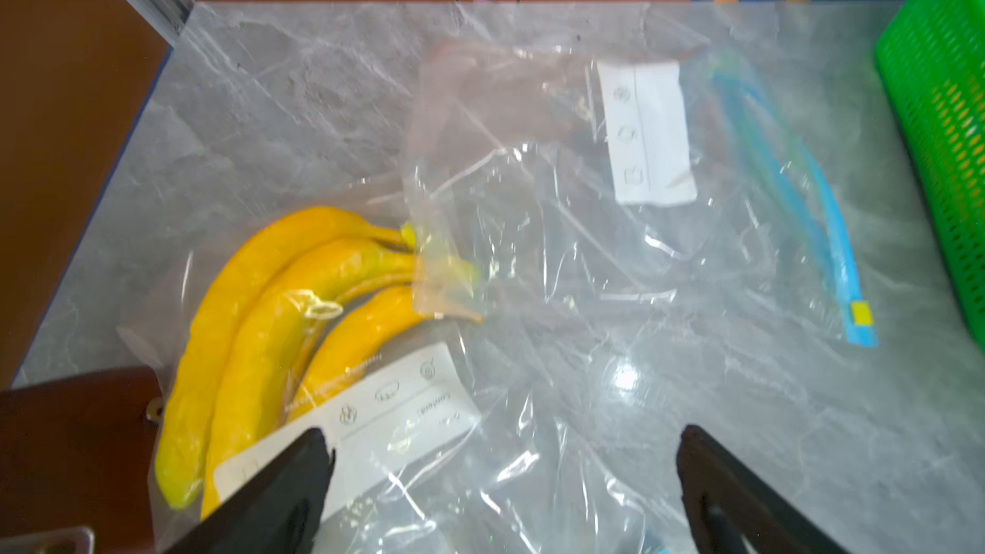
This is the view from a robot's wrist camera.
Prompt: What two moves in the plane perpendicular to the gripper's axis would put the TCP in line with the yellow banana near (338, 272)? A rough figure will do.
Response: left by 11 cm; down by 4 cm

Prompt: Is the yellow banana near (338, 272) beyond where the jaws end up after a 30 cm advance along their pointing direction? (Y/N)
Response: N

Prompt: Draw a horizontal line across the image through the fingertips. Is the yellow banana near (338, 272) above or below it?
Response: above

